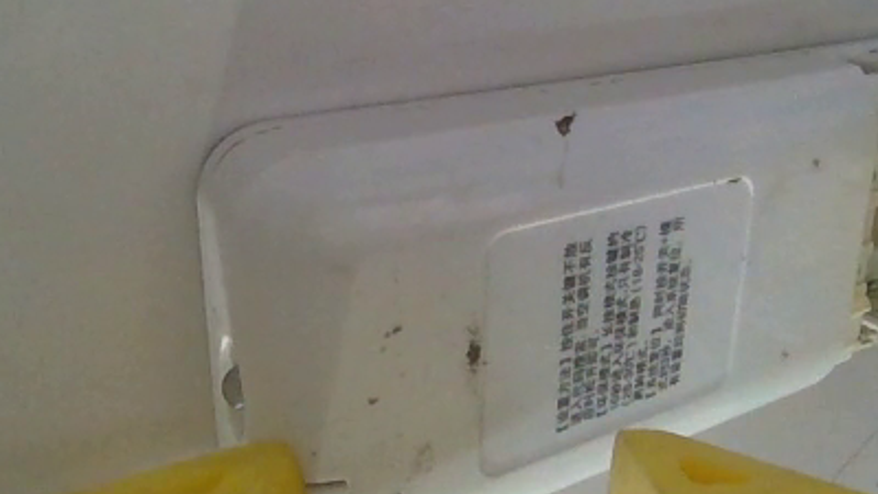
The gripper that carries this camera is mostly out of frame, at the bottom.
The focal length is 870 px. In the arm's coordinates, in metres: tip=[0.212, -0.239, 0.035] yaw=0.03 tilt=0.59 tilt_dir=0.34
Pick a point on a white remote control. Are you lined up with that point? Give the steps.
White remote control: at (453, 264)
Spot straight below the gripper: (434, 463)
Offset right in the image ≈ 0.003 m
Offset up in the image ≈ 0.024 m
Image right, in the arm's axes = (cos(yaw), sin(yaw)) = (cos(0.03), sin(0.03)) = (1.000, 0.030)
Image up, in the arm's axes = (-sin(yaw), cos(yaw)) = (-0.030, 1.000)
Move = offset right * image right + offset up * image up = 0.003 * (1.000, 0.030) + 0.024 * (-0.030, 1.000) = (0.002, 0.024) m
New position = tip + move = (0.212, -0.239) + (0.002, 0.024) = (0.214, -0.215) m
Length of the move = sqrt(0.002^2 + 0.024^2) = 0.024 m
Lined up (within 0.02 m)? 0.024 >= 0.02, so no
